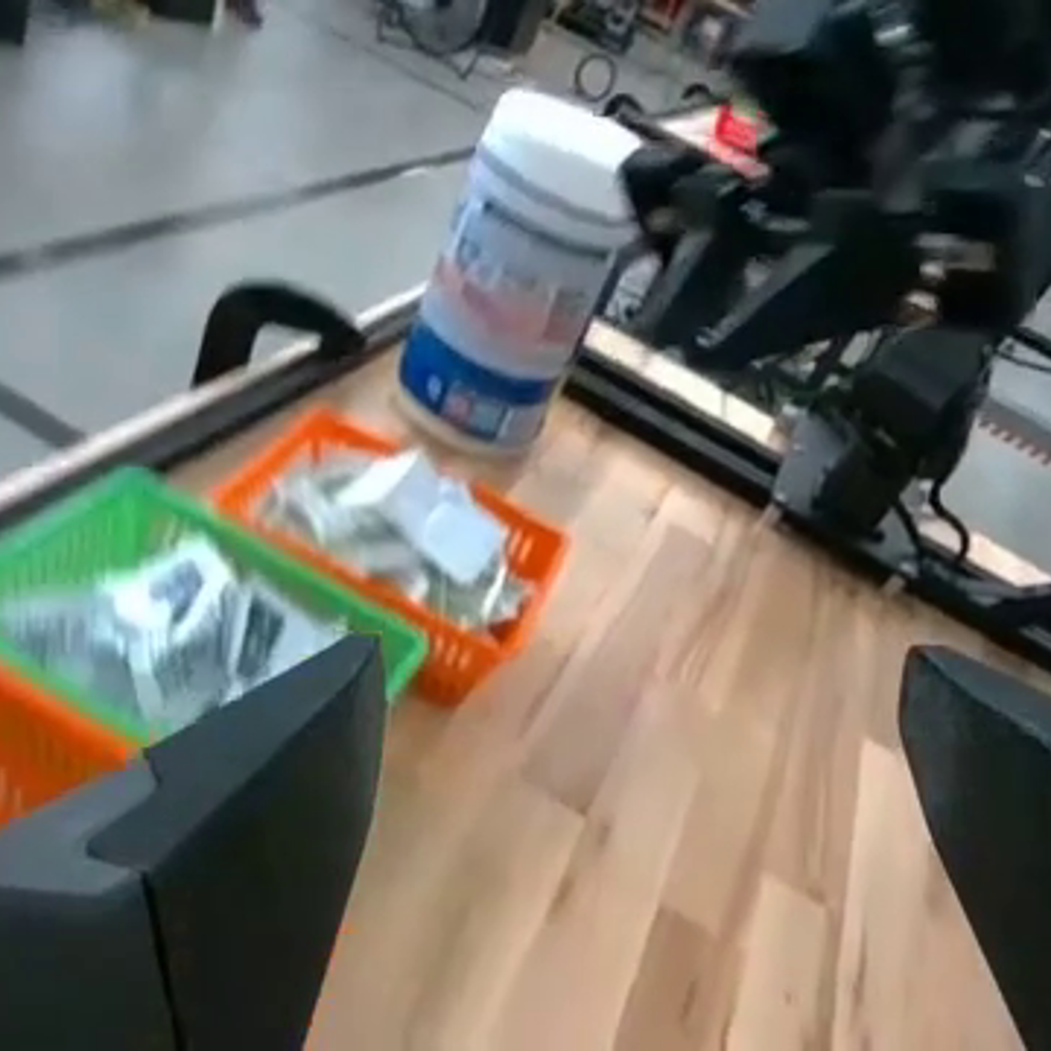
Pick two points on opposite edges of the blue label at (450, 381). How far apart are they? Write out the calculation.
Actual size ≈ 10.0 cm
Edges: (401, 360), (540, 421)
Apparent size = √((540 - 401)² + (421 - 360)²) = 152 px
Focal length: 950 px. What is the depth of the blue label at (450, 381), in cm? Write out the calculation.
Distance from the camera = focal length · actual size / apparent size = 950 · 10.0 / 152 = 62.5 cm
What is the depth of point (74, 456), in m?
0.462
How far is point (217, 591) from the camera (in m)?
0.367
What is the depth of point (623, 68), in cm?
435.9
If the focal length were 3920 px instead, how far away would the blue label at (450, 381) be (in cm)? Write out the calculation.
Distance from the camera = focal length · actual size / apparent size = 3920 · 10.0 / 152 = 257.9 cm
